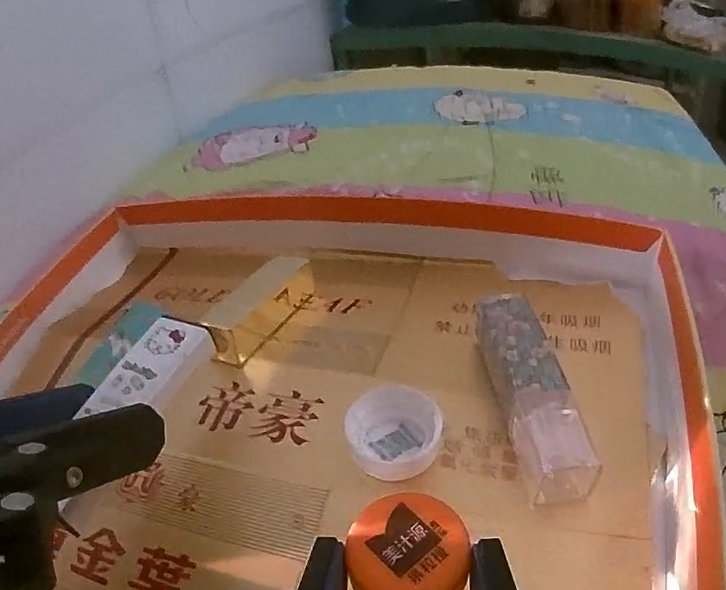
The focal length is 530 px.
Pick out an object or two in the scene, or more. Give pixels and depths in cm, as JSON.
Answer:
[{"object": "orange bottle cap", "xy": [410, 559], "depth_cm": 10.7}]

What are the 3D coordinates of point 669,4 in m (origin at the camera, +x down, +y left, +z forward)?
(-0.579, -0.529, 0.766)

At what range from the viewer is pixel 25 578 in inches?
2.77

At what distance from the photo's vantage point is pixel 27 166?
346mm

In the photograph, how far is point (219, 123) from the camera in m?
0.537

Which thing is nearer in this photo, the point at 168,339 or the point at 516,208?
the point at 168,339

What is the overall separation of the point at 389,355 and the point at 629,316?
10.3 cm

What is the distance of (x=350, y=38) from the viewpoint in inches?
35.90

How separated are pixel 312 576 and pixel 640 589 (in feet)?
0.316

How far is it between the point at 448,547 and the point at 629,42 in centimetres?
92.7

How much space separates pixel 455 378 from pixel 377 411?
1.49 inches

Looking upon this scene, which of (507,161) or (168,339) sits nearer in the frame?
(168,339)

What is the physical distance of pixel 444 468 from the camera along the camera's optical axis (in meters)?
0.159

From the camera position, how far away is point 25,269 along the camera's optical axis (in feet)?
1.145

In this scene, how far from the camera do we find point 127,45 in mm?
436

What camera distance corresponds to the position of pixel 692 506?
0.119 metres

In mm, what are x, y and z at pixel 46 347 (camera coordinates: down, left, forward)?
(18, 163, 239)

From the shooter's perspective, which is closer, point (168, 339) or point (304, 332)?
point (168, 339)
